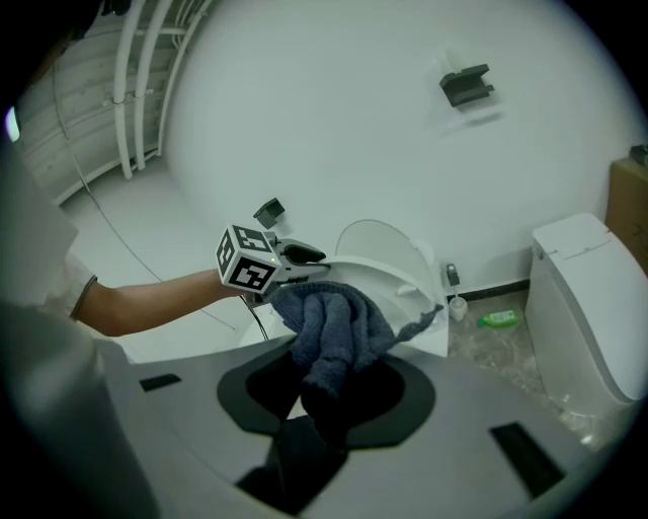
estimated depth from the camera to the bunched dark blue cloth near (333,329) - 8.5cm
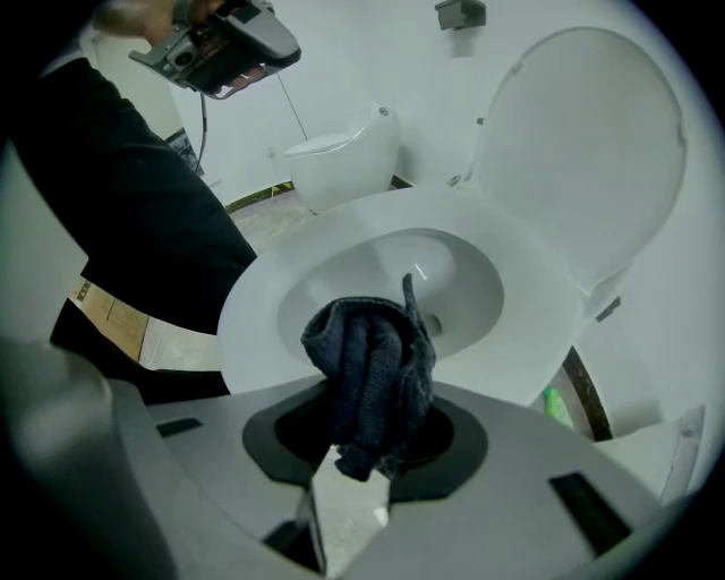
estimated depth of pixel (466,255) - 27.5cm
